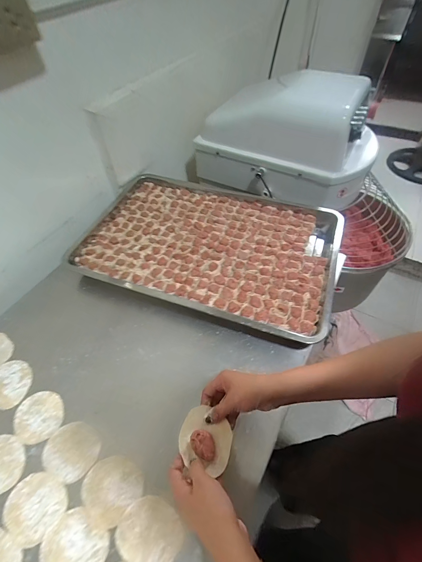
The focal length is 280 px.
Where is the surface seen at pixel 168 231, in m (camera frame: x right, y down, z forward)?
(-0.107, -0.124, 0.702)

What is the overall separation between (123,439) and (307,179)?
744 millimetres

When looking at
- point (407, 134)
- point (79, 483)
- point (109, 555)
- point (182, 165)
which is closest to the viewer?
point (109, 555)

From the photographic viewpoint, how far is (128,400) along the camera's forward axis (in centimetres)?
49.3

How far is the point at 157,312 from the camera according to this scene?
23.29 inches

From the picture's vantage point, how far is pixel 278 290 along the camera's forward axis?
22.83 inches

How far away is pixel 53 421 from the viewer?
467mm

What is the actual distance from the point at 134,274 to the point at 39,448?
1.132 ft

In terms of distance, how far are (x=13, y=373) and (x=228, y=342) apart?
0.405 m

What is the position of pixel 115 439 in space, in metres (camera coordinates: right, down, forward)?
(-0.154, 0.255, 0.452)

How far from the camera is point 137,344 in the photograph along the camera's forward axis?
55.1 centimetres

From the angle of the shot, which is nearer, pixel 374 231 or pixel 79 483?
pixel 79 483

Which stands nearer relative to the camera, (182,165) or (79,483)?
(79,483)

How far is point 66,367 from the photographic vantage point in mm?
526

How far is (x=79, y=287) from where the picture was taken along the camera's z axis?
0.608 m

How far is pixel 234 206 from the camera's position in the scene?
0.743 metres

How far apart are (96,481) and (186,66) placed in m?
1.152

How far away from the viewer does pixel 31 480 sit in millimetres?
422

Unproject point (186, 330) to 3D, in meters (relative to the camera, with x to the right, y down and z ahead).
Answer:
(-0.050, 0.100, 0.565)

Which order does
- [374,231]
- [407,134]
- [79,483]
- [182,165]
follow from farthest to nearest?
1. [407,134]
2. [182,165]
3. [374,231]
4. [79,483]

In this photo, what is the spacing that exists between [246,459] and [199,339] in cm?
21.3

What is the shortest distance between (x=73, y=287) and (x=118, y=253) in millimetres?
122

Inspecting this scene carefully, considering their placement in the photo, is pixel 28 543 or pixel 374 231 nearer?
pixel 28 543
